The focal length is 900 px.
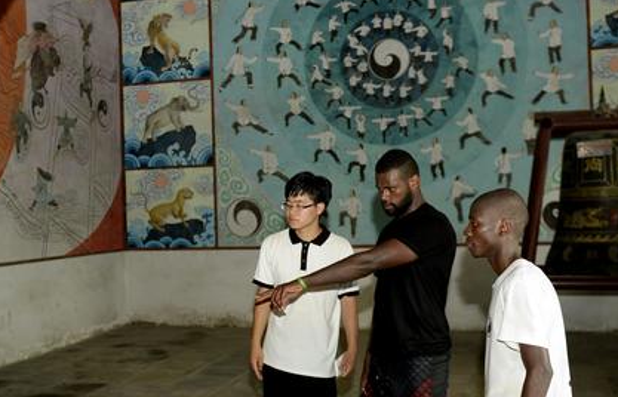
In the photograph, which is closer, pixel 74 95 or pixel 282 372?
pixel 282 372

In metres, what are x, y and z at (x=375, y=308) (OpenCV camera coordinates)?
(0.23, 0.39, 3.26)

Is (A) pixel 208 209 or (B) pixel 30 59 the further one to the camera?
(A) pixel 208 209

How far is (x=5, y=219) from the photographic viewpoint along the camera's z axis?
7364 millimetres

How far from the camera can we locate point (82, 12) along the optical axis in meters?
8.88

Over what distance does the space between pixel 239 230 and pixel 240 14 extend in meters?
2.24

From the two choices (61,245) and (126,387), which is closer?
(126,387)

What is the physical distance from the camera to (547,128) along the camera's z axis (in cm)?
606

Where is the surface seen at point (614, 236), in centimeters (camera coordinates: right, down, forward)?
(219, 28, 693)

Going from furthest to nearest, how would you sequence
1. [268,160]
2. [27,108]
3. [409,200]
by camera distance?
[268,160] → [27,108] → [409,200]

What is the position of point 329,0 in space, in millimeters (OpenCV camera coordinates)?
(192, -1982, 9186)

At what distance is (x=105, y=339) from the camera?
8.61 metres

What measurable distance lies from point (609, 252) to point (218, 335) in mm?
3720

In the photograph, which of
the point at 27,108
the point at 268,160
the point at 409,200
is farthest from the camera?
the point at 268,160

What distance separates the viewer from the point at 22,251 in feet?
25.0

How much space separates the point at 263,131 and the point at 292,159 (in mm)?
429

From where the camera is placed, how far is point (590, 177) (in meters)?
7.21

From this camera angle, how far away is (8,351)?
7.28 metres

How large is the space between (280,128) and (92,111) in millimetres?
1929

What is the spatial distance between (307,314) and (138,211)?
645 cm

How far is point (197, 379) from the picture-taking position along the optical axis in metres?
6.72

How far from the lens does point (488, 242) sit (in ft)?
8.04

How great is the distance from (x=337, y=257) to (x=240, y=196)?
5.95 m
